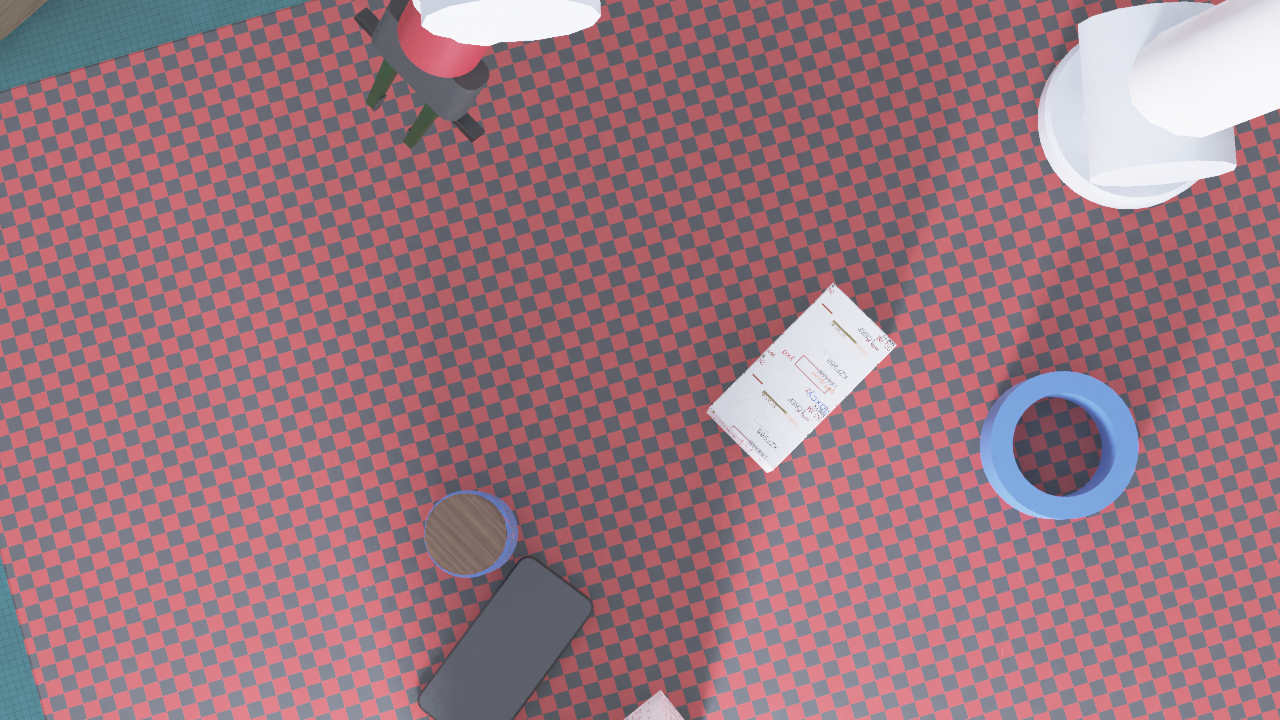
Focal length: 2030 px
The jar seen at (470,533) is at a depth of 1.42 m.
The camera's distance to the spot at pixel (5,392) comes out to 1.54 m.
The box seen at (801,378) appears at a camera distance of 1.46 m.
